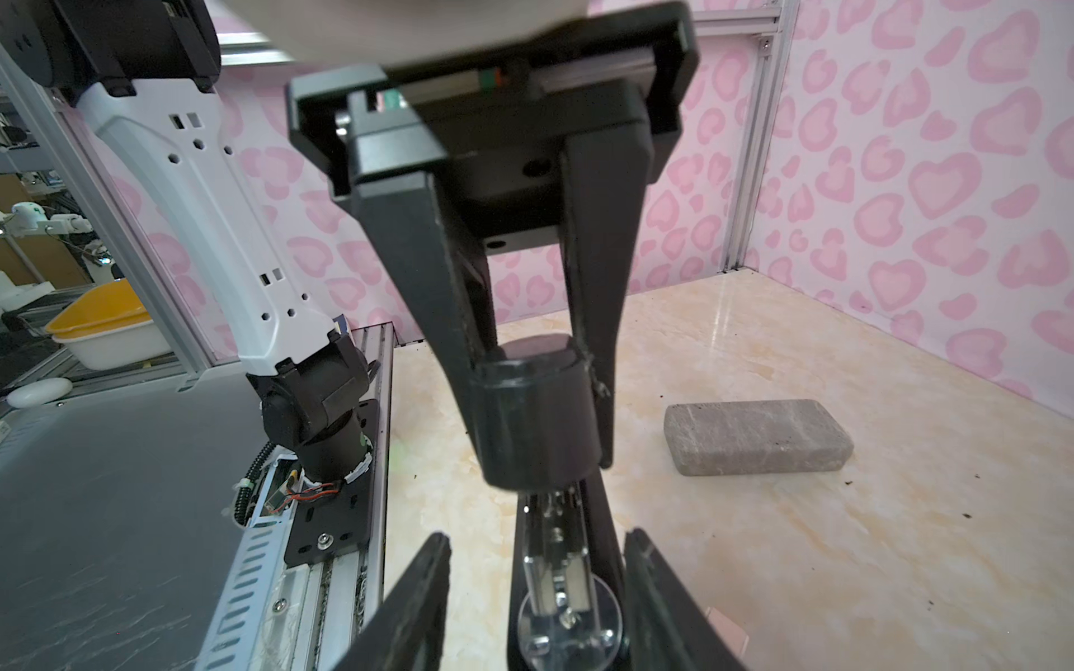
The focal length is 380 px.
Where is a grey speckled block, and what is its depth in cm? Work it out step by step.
Position in the image: (747, 436)
Edge pixels: (757, 401), (759, 473)
Apparent span = √((759 - 757)² + (473 - 401)²) = 72 px
Real span ≈ 7.0 cm
Distance = focal length · real span / apparent span = 380 · 7.0 / 72 = 36.9 cm
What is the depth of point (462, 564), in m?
0.323
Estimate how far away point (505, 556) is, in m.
0.325
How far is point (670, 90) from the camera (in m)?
0.096
